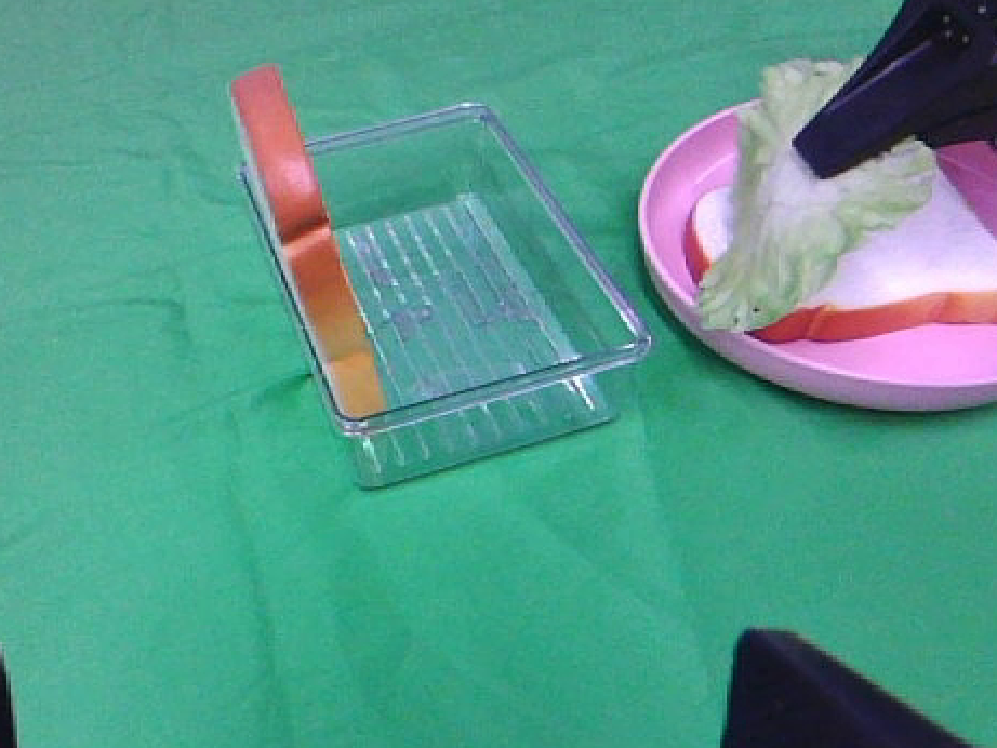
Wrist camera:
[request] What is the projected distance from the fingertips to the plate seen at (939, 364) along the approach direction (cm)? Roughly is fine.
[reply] 34
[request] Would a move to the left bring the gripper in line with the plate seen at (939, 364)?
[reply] No
